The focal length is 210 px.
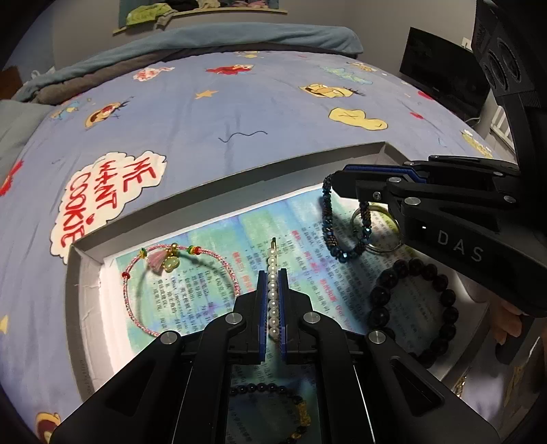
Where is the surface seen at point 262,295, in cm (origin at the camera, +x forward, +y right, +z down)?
(9.1, -0.5, 3.1)

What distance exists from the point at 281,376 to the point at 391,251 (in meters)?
0.122

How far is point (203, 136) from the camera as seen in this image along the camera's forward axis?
0.760 ft

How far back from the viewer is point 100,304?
0.358ft

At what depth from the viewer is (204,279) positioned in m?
0.131

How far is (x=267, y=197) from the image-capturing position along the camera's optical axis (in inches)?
6.53

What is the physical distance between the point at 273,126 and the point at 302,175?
12.0 centimetres

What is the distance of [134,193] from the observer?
0.171m

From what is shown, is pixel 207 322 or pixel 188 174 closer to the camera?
pixel 207 322

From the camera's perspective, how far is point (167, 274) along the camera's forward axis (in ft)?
0.427

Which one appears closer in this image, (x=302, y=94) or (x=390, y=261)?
(x=390, y=261)

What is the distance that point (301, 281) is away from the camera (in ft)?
0.441

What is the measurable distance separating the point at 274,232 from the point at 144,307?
108mm

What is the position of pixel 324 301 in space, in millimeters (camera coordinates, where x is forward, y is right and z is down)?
(127, 33, 49)

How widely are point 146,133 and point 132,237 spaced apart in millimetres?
195

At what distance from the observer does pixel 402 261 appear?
0.439ft

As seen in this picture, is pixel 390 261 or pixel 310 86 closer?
pixel 390 261

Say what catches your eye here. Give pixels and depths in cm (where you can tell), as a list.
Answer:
- bed [239,102]: 29.7 cm
- pearl hair clip [272,273]
- shallow grey box [77,273]
- pink bracelet [178,270]
